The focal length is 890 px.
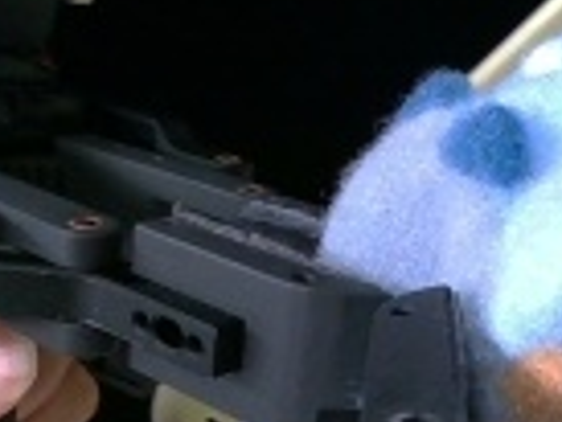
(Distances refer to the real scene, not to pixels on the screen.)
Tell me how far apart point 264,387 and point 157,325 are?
0.058 ft

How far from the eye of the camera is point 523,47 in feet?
0.82

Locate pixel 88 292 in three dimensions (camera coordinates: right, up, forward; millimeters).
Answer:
(-27, -12, 131)

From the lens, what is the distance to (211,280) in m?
0.12

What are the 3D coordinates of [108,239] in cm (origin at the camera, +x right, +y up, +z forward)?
(-2.4, -0.4, 13.4)

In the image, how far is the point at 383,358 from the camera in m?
0.08

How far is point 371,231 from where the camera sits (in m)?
0.13

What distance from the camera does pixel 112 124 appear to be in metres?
0.20

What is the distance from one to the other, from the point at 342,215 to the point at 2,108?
3.26 inches

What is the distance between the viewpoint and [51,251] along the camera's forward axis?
0.440ft

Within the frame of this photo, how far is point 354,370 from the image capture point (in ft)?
0.38

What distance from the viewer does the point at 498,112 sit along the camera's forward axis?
12.3cm

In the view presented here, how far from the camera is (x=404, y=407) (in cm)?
7.3

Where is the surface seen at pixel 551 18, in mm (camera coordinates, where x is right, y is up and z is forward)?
(77, 54, 248)
